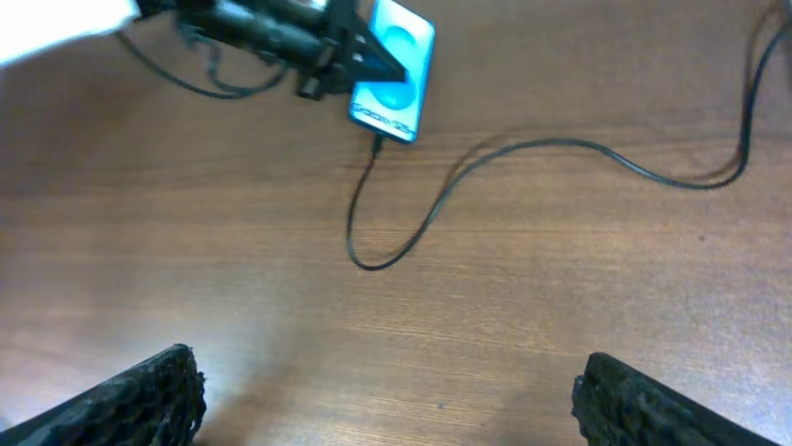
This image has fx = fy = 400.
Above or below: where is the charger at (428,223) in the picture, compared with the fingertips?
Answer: Above
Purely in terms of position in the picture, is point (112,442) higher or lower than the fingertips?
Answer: Lower
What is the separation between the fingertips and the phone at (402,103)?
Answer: 358 mm
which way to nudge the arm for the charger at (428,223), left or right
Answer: Right
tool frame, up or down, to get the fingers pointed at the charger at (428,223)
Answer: Down
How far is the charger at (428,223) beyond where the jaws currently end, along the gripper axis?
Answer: 299 mm
